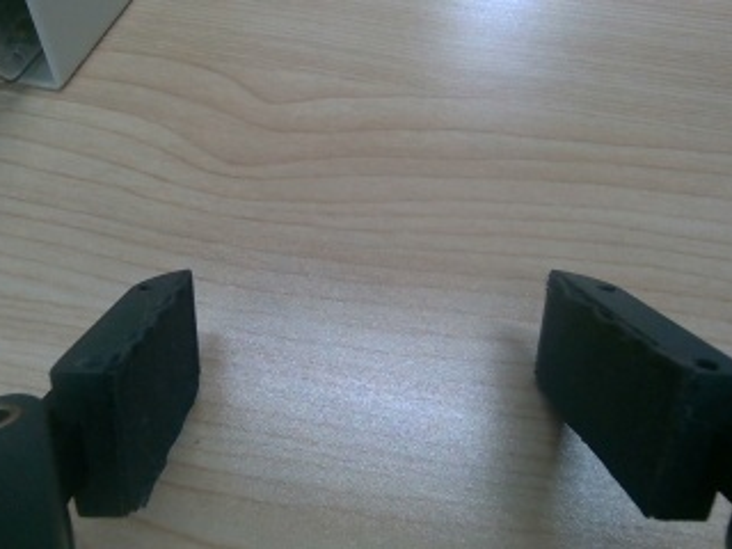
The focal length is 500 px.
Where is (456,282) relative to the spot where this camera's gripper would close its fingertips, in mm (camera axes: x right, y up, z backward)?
(21, 5, -7)

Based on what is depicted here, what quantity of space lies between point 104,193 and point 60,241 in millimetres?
17

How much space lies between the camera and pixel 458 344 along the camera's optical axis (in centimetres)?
11.3

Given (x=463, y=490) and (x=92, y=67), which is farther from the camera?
(x=92, y=67)

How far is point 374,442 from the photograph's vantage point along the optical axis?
0.331ft

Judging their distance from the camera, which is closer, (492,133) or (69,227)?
(69,227)

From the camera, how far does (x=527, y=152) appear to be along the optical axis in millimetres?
141

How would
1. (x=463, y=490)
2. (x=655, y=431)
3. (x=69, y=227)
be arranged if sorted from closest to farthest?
(x=655, y=431) → (x=463, y=490) → (x=69, y=227)

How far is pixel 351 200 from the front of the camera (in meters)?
0.13

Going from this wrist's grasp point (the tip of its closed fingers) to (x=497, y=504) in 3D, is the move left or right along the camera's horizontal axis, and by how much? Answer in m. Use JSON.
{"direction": "right", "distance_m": 0.025}

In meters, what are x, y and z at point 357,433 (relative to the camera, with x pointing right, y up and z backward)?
(-0.002, -0.032, -0.102)

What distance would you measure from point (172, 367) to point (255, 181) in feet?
0.22

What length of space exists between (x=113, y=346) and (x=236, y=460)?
4.4 cm

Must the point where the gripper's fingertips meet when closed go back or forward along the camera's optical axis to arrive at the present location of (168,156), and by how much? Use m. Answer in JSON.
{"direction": "forward", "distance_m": 0.020}

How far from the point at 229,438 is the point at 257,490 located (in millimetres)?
12

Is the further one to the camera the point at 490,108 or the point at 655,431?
the point at 490,108

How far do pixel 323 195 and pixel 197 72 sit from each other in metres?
0.06

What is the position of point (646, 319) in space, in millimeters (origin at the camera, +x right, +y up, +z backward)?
(41, -6, -75)

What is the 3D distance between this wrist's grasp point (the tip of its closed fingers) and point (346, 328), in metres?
0.007

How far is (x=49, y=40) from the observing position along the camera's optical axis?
132mm

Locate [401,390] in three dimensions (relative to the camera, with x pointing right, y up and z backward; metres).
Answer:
(0.007, -0.025, -0.107)

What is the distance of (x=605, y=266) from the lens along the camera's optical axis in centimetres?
12.5

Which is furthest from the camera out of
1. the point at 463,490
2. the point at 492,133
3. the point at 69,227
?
the point at 492,133

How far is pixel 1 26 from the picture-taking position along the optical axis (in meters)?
0.13

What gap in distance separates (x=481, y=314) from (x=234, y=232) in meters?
0.06

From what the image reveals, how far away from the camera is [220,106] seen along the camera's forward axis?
143 millimetres

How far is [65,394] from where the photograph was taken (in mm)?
59
